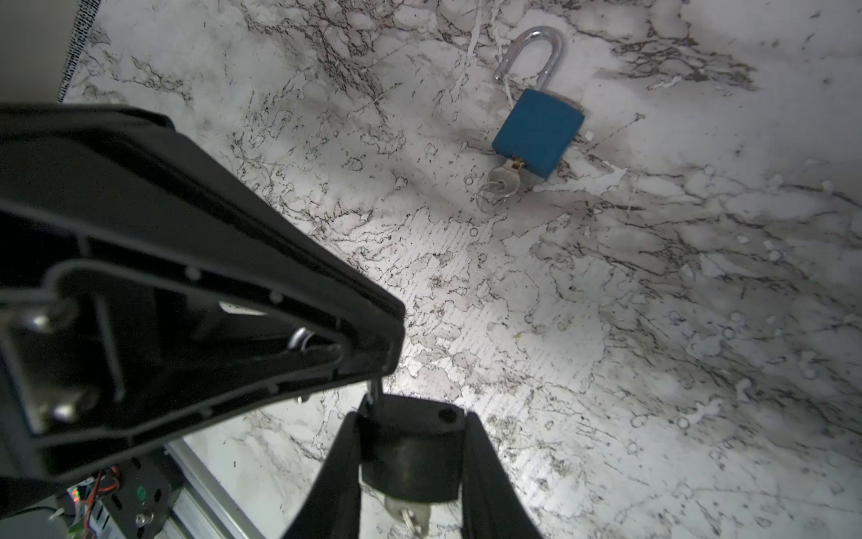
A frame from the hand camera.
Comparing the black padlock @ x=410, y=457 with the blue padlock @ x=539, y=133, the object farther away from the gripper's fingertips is the blue padlock.
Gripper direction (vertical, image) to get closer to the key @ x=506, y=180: up.
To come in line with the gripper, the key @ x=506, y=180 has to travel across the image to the left.
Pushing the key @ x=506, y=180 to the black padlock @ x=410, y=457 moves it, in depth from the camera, closer
